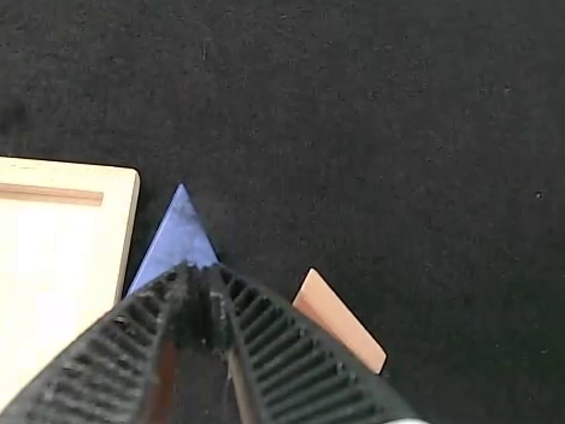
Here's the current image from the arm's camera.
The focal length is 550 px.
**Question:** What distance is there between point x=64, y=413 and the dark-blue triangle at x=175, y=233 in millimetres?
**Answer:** Straight line: 102 mm.

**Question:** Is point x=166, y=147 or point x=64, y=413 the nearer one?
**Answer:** Point x=64, y=413 is closer.

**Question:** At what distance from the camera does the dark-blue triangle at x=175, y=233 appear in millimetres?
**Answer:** 183 mm or so.

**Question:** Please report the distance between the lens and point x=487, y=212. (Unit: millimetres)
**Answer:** Point x=487, y=212 sits about 210 mm away.

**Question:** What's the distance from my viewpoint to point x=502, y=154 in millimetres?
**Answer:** The camera is 220 mm from point x=502, y=154.

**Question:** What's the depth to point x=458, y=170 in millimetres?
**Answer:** Somewhere near 215 mm.

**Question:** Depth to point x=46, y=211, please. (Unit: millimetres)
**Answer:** Depth: 190 mm.

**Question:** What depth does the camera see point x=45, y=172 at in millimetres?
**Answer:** 190 mm or so.

